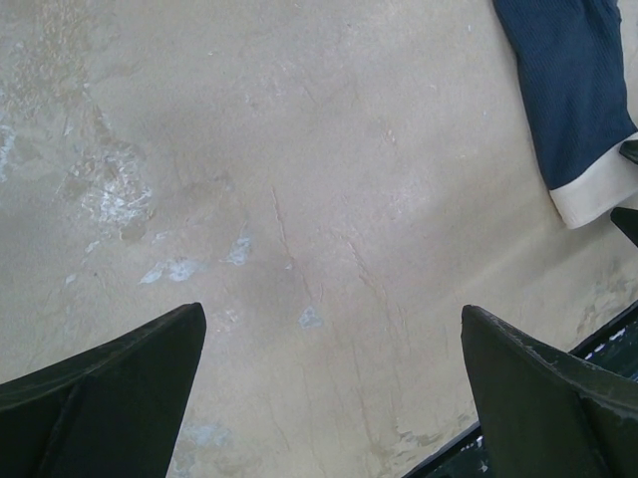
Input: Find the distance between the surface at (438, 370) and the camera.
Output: about 346 mm
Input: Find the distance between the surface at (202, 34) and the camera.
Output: about 244 mm
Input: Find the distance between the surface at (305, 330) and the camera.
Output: about 306 mm
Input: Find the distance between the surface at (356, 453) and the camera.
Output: about 346 mm
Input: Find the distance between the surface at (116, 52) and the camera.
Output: about 236 mm
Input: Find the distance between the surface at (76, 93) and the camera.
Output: about 237 mm
